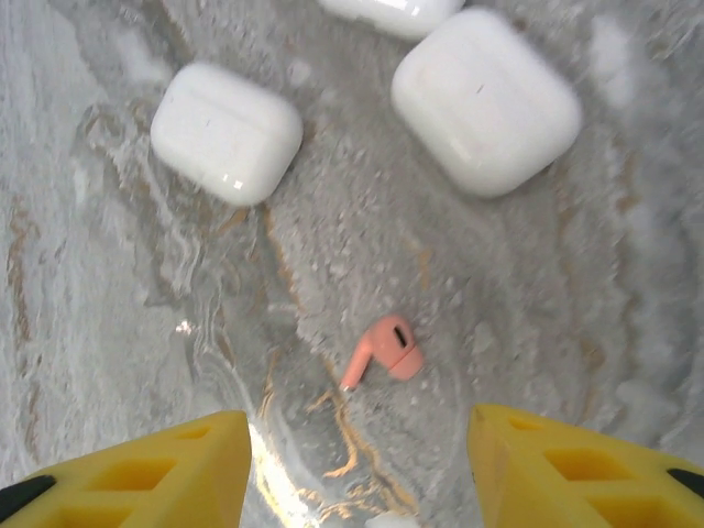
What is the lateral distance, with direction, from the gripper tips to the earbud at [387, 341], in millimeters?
11 mm right
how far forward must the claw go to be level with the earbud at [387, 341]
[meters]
0.05 m
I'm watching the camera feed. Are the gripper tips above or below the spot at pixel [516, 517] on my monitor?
above
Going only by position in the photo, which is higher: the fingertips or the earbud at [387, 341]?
the earbud at [387, 341]
